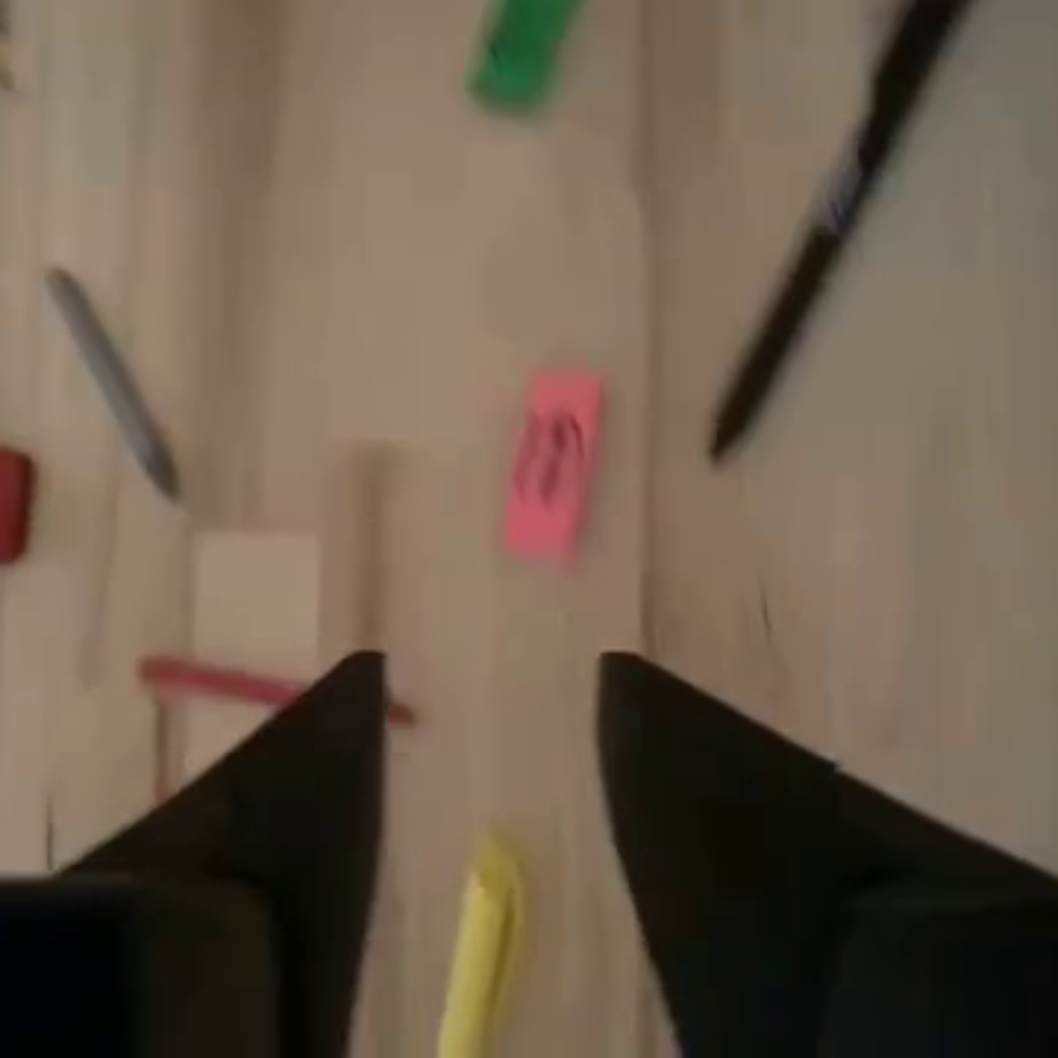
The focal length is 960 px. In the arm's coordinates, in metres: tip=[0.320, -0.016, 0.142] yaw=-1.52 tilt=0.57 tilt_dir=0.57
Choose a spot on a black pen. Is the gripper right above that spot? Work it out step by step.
Black pen: pixel (768, 357)
Where the gripper would land: (632, 684)
Offset right in the image ~ 0.038 m
Offset up in the image ~ 0.085 m
Image right, in the arm's axes = (cos(yaw), sin(yaw)) = (cos(-1.52), sin(-1.52)) = (0.051, -0.999)
Image up, in the arm's axes = (-sin(yaw), cos(yaw)) = (0.999, 0.051)
Move = offset right * image right + offset up * image up = 0.038 * (0.051, -0.999) + 0.085 * (0.999, 0.051) = (0.087, -0.034) m
Goal = tip + move = (0.320, -0.016) + (0.087, -0.034) = (0.407, -0.050) m
Distance to move = sqrt(0.087**2 + (-0.034)**2) = 0.093 m
Lined up (within 0.02 m)? 0.093 >= 0.02, so no
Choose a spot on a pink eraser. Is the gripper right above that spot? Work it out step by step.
Pink eraser: pixel (551, 480)
Where the gripper would land: (632, 684)
Offset right in the image ~ -0.019 m
Offset up in the image ~ 0.055 m
Image right, in the arm's axes = (cos(yaw), sin(yaw)) = (cos(-1.52), sin(-1.52)) = (0.051, -0.999)
Image up, in the arm's axes = (-sin(yaw), cos(yaw)) = (0.999, 0.051)
Move = offset right * image right + offset up * image up = -0.019 * (0.051, -0.999) + 0.055 * (0.999, 0.051) = (0.054, 0.022) m
Goal = tip + move = (0.320, -0.016) + (0.054, 0.022) = (0.374, 0.006) m
Distance to move = sqrt(0.054**2 + 0.022**2) = 0.058 m
Lined up (within 0.02 m)? 0.058 >= 0.02, so no
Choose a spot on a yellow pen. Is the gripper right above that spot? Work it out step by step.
Yellow pen: pixel (492, 891)
Where the gripper would land: (632, 684)
Offset right in the image ~ -0.039 m
Offset up in the image ~ -0.055 m
Image right, in the arm's axes = (cos(yaw), sin(yaw)) = (cos(-1.52), sin(-1.52)) = (0.051, -0.999)
Image up, in the arm's axes = (-sin(yaw), cos(yaw)) = (0.999, 0.051)
Move = offset right * image right + offset up * image up = -0.039 * (0.051, -0.999) + (-0.055) * (0.999, 0.051) = (-0.057, 0.036) m
Goal = tip + move = (0.320, -0.016) + (-0.057, 0.036) = (0.263, 0.020) m
Distance to move = sqrt((-0.057)**2 + 0.036**2) = 0.067 m
Lined up (within 0.02 m)? 0.067 >= 0.02, so no
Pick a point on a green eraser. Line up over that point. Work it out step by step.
Green eraser: pixel (512, 83)
Where the gripper would land: (632, 684)
Offset right in the image ~ -0.025 m
Offset up in the image ~ 0.169 m
Image right, in the arm's axes = (cos(yaw), sin(yaw)) = (cos(-1.52), sin(-1.52)) = (0.051, -0.999)
Image up, in the arm's axes = (-sin(yaw), cos(yaw)) = (0.999, 0.051)
Move = offset right * image right + offset up * image up = -0.025 * (0.051, -0.999) + 0.169 * (0.999, 0.051) = (0.168, 0.034) m
Goal = tip + move = (0.320, -0.016) + (0.168, 0.034) = (0.488, 0.018) m
Distance to move = sqrt(0.168**2 + 0.034**2) = 0.171 m
Lined up already (within 0.02 m)? 0.171 >= 0.02, so no
